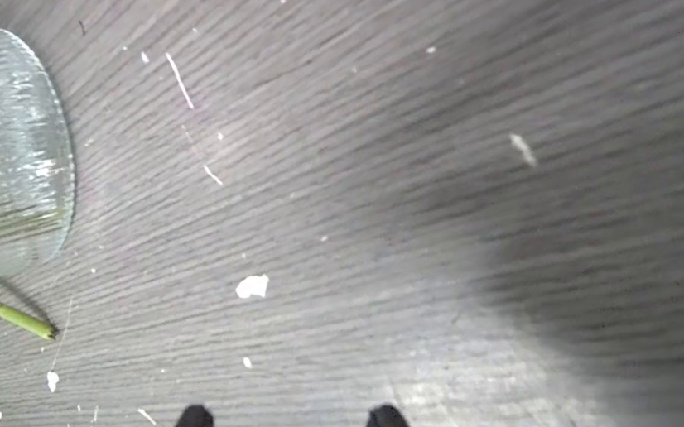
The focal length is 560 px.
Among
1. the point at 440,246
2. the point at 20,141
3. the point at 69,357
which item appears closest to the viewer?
the point at 440,246

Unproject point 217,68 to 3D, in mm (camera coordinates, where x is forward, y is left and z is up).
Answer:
(138, 32, 35)

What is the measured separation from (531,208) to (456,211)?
0.014m

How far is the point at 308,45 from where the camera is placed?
0.395 feet

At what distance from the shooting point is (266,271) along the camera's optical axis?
0.148 meters

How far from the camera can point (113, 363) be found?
0.206m

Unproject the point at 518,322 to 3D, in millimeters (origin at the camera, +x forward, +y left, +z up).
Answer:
(113, -33, -18)

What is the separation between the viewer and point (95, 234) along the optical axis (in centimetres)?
19.2

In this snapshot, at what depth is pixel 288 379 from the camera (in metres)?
0.154

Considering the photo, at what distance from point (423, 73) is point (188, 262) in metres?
0.093

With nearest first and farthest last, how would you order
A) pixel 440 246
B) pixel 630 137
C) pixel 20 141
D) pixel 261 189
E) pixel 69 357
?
1. pixel 630 137
2. pixel 440 246
3. pixel 261 189
4. pixel 20 141
5. pixel 69 357

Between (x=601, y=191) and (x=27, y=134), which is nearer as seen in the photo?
(x=601, y=191)

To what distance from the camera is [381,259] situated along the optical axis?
126 millimetres

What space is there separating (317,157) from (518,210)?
0.045 m

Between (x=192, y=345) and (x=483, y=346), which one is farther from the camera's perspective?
(x=192, y=345)

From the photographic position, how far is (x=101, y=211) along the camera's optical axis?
0.187 metres

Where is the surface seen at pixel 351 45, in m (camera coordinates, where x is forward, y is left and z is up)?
(0.114, -0.002, 0.034)

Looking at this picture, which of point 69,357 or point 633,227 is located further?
point 69,357

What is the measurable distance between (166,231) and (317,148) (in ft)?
0.214

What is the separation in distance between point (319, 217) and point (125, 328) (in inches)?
3.97

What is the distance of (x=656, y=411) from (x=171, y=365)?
135mm

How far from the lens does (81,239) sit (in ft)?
0.652

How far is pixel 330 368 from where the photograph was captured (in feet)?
0.473
